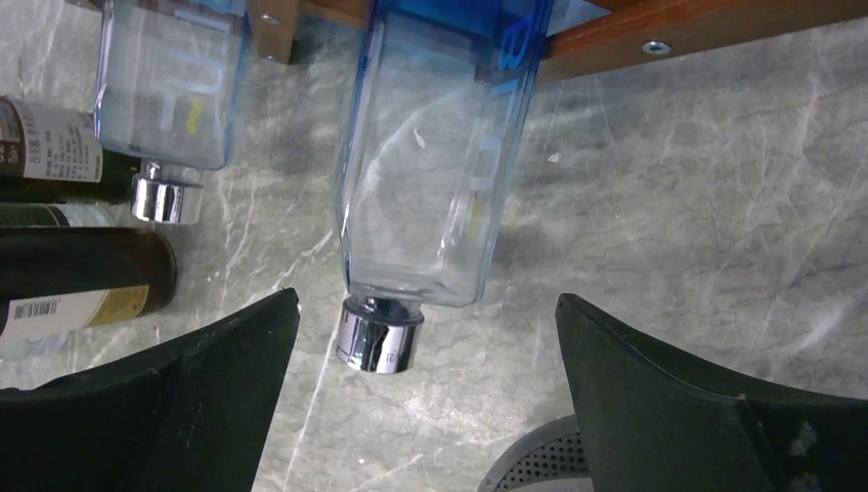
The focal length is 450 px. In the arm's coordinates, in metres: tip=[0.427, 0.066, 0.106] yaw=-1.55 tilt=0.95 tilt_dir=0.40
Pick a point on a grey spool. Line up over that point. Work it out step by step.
Grey spool: at (540, 465)
Spot straight below the gripper: (444, 295)
Gap right in the image ~ 0.014 m
Gap up in the image ~ -0.096 m
Image right, in the arm's axes = (cos(yaw), sin(yaw)) = (cos(-1.55), sin(-1.55)) = (0.021, -1.000)
Image up, in the arm's axes = (-sin(yaw), cos(yaw)) = (1.000, 0.021)
Move = gap right * image right + gap up * image up = 0.014 * (0.021, -1.000) + (-0.096) * (1.000, 0.021) = (-0.096, -0.016) m
Goal = tip + move = (0.427, 0.066) + (-0.096, -0.016) = (0.331, 0.050) m
Distance to move = sqrt((-0.096)**2 + (-0.016)**2) = 0.097 m
Already lined up (within 0.02 m)? 0.097 >= 0.02, so no
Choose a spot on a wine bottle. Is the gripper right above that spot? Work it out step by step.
Wine bottle: at (85, 276)
Spot straight below the gripper: (444, 295)
Gap right in the image ~ -0.279 m
Gap up in the image ~ -0.004 m
Image right, in the arm's axes = (cos(yaw), sin(yaw)) = (cos(-1.55), sin(-1.55)) = (0.021, -1.000)
Image up, in the arm's axes = (-sin(yaw), cos(yaw)) = (1.000, 0.021)
Move = gap right * image right + gap up * image up = -0.279 * (0.021, -1.000) + (-0.004) * (1.000, 0.021) = (-0.010, 0.279) m
Goal = tip + move = (0.427, 0.066) + (-0.010, 0.279) = (0.417, 0.345) m
Distance to move = sqrt((-0.010)**2 + 0.279**2) = 0.279 m
Lined up (within 0.02 m)? 0.279 >= 0.02, so no
